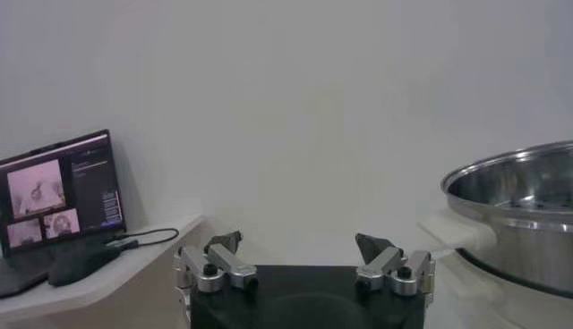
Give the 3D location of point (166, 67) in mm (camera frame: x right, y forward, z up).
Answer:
(-293, 709, 238)

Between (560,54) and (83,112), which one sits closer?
(560,54)

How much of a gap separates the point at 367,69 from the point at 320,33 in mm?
131

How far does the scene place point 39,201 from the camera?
2.433 feet

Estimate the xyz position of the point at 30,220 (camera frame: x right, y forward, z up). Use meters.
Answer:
(-0.657, 0.745, -0.139)

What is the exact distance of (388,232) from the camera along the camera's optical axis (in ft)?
2.218

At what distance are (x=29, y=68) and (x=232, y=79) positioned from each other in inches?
21.43

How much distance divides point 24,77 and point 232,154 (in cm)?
58.9

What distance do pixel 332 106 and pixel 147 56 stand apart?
18.32 inches

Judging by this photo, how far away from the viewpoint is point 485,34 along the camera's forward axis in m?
0.607

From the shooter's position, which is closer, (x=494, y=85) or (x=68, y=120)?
(x=494, y=85)

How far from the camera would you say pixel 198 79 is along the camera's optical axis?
70.1cm

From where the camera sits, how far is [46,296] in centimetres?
41.1

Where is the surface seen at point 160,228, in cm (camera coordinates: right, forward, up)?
(-29.2, 67.4, -14.3)

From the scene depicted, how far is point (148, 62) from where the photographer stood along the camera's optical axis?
714mm

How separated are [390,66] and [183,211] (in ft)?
1.960

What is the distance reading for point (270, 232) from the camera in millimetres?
711

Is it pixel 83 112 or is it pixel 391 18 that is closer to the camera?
pixel 391 18

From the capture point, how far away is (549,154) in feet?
1.390

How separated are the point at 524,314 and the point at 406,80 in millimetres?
492

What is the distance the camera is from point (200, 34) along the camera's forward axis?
27.21 inches
